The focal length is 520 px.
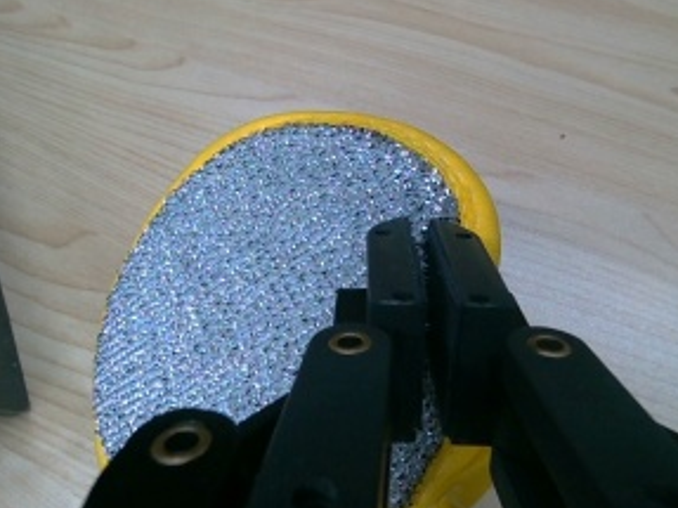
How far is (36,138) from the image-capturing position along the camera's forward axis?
0.845 ft

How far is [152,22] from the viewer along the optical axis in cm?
27.4

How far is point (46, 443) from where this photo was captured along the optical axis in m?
0.199

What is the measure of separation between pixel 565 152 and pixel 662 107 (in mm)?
46

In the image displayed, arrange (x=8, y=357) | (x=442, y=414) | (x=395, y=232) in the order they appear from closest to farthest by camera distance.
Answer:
(x=442, y=414)
(x=395, y=232)
(x=8, y=357)

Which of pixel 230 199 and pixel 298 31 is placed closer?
pixel 230 199

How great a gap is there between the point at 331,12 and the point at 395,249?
0.198 m

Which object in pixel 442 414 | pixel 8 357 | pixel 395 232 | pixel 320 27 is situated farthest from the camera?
pixel 320 27

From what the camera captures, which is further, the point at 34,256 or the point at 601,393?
the point at 34,256

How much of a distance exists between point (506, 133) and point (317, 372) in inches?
6.79

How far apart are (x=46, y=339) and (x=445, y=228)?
0.594 ft

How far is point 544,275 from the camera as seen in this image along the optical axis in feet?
0.605

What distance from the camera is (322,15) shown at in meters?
0.254

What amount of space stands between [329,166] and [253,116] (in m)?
0.110

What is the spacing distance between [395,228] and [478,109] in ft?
0.426

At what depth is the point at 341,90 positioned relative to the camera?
0.234 m

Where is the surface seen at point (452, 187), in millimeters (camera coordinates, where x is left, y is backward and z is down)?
(-29, -128, -17)

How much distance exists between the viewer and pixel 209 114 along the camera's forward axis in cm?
24.3

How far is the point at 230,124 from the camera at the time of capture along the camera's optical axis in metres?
0.238

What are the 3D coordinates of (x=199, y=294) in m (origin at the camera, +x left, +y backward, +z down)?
(0.034, -0.131, 0.010)

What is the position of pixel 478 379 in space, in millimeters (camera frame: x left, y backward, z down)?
(-21, -78, 19)

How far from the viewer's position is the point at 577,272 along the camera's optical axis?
0.182 m

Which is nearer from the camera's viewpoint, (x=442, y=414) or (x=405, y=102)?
(x=442, y=414)
